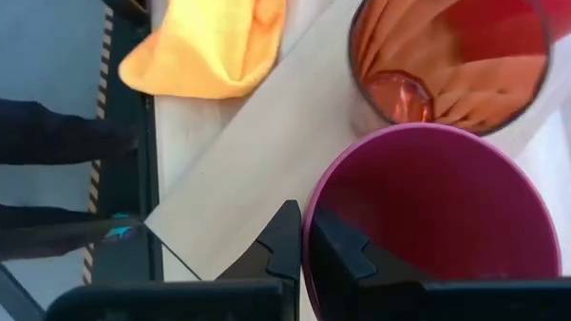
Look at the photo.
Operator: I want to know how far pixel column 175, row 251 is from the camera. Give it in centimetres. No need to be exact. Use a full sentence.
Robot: The distance between the camera and pixel column 175, row 251 comes out to 23 centimeters.
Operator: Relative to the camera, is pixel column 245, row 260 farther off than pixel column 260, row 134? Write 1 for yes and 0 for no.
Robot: 0
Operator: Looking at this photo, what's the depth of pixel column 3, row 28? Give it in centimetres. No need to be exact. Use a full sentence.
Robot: Measured from the camera, pixel column 3, row 28 is 120 centimeters away.
